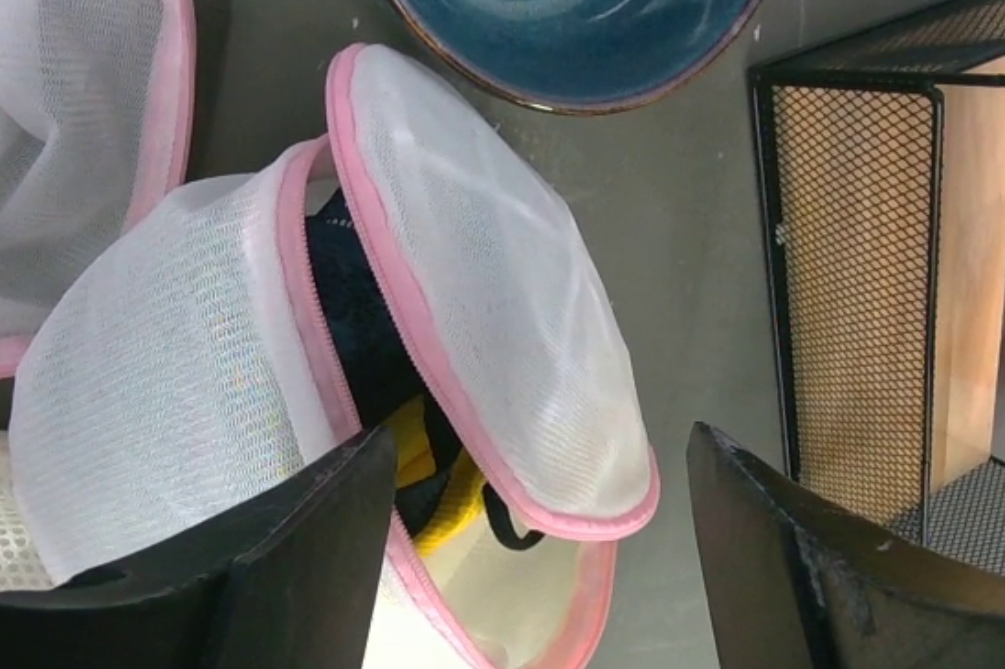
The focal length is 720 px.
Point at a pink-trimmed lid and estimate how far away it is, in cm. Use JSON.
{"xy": [485, 274], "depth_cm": 16.1}
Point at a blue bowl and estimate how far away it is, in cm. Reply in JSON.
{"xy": [571, 11], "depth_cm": 25.1}
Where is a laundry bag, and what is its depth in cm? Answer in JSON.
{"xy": [184, 380], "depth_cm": 15.5}
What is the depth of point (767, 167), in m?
0.324
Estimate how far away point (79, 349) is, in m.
0.171
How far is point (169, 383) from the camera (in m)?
0.158
